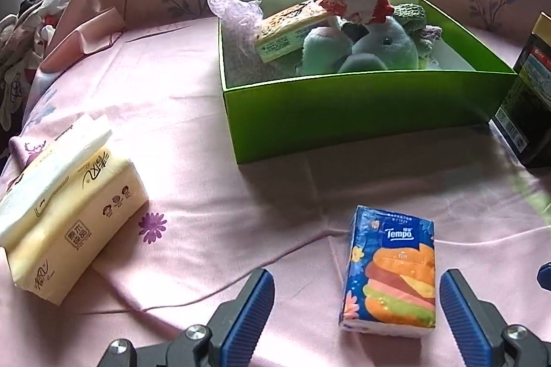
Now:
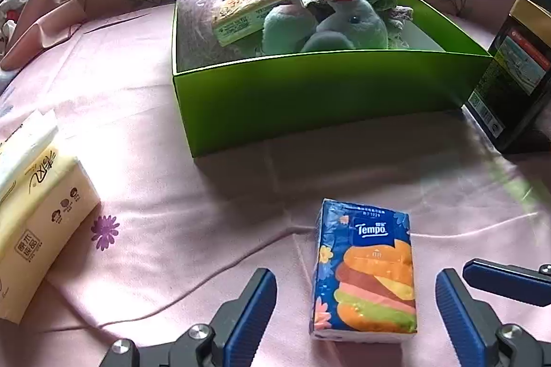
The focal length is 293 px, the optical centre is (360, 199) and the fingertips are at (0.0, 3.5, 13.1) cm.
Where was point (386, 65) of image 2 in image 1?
[417, 84]
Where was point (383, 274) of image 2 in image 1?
[407, 273]
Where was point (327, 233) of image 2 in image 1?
[359, 235]
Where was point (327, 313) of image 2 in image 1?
[356, 305]
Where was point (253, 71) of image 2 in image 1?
[295, 89]
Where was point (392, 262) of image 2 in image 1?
[415, 264]
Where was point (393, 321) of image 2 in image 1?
[414, 315]
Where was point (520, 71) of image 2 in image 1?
[543, 88]
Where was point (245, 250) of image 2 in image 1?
[285, 248]
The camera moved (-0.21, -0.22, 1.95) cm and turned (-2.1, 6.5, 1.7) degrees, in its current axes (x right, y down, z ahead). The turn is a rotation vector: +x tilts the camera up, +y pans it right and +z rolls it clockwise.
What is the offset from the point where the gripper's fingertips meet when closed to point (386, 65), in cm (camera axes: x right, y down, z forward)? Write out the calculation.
Match in image 1: (417, 84)
Lens distortion: small
Without the rotation = (417, 84) rotated by (2.1, -6.5, -1.7) degrees = (380, 72)
Parallax in y = 72 - 65 = 7 px, too small to triangulate
Estimated depth ≈ 19.4 cm
Right of the camera ≈ 1.9 cm
Down from the camera ≈ -9.6 cm
From the fingertips = (right, down, depth) - fingertips = (1.9, -9.6, 19.4) - (0.0, 3.5, 13.1) = (1.9, -13.1, 6.3) cm
If I closed now, would that point be between the fingertips? no
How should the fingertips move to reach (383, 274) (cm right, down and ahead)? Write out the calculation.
Match in image 1: (407, 273)
Lens distortion: small
Without the rotation = (407, 273) rotated by (2.1, -6.5, -1.7) degrees = (375, 260)
Parallax in y = 260 - 274 = -14 px
Pixels from centre = 260 - 199 = 61 px
Depth = (focal length * move down - pixels from centre * move ahead) / parallax = (293 * (-0.22) - 61 * 1.95) / (-14) = (-64.46 - 118.95) / (-14) = -183.41 / (-14) = 13.1 cm
Right of the camera = (x - centre x) * depth / focal length = (383 - 360) * 13.1 / 293 = 1.0 cm
Down from the camera = (y - centre y) * depth / focal length = (274 - 199) * 13.1 / 293 = 3.4 cm
From the fingertips = (right, down, depth) - fingertips = (1.0, 3.4, 13.1) - (0.0, 3.5, 13.1) = (1.0, -0.1, 0.0) cm
If I closed now, would that point be between the fingertips? yes
